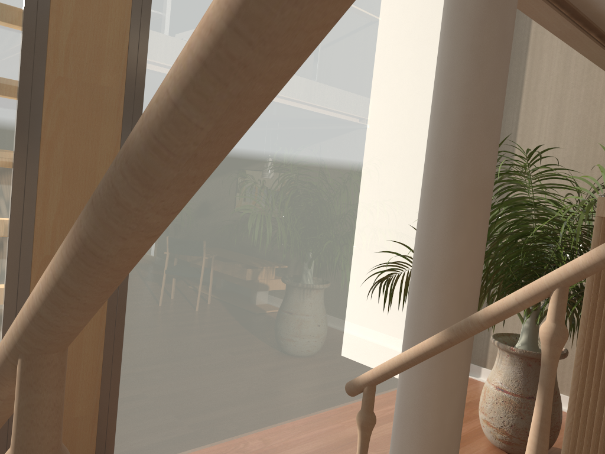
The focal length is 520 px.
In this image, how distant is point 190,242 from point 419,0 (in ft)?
8.58

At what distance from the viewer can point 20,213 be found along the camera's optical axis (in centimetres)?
228

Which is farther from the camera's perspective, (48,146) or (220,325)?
(220,325)

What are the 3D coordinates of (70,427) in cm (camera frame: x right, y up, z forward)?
(-112, -97, 254)

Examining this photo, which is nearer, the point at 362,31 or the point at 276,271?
the point at 276,271

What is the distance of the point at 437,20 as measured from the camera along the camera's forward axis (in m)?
4.20

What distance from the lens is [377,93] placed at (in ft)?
12.5

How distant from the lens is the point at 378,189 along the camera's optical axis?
3949mm

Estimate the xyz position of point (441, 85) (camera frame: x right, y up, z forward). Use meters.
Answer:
(0.39, 0.40, 1.48)

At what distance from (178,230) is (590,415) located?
212 cm

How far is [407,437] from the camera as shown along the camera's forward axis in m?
1.52

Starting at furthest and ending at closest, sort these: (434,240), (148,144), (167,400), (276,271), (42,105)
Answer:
(276,271) → (167,400) → (42,105) → (434,240) → (148,144)

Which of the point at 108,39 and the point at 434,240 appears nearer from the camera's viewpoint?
the point at 434,240

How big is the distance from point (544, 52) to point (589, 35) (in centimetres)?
245

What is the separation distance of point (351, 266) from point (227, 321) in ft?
3.66

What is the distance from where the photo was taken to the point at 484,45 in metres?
1.41

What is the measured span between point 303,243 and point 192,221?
873 millimetres

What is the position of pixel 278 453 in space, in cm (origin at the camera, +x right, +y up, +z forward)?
(-14, -136, 315)

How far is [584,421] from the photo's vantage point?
51.6 inches

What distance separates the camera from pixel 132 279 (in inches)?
106

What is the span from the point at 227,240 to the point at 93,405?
3.62 ft

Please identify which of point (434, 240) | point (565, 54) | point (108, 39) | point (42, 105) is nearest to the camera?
point (434, 240)

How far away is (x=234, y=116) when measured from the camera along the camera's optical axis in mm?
205
